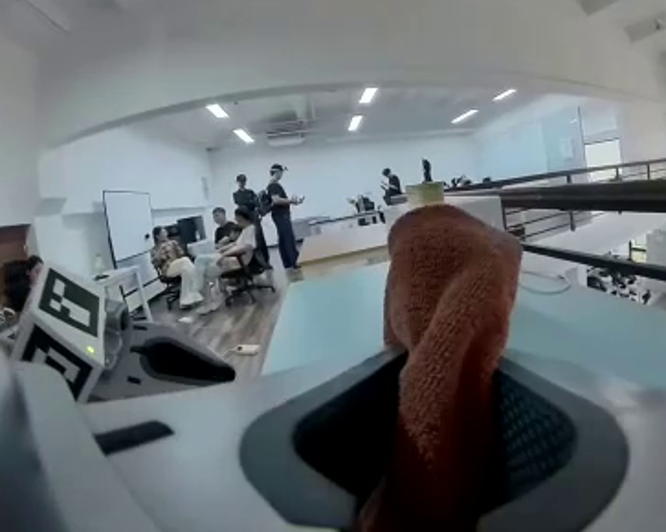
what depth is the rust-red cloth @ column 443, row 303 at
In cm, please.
9 cm.
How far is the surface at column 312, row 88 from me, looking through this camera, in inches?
95 in.
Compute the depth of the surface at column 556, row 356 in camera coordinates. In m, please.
0.37 m.
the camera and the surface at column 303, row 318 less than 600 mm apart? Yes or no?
No.
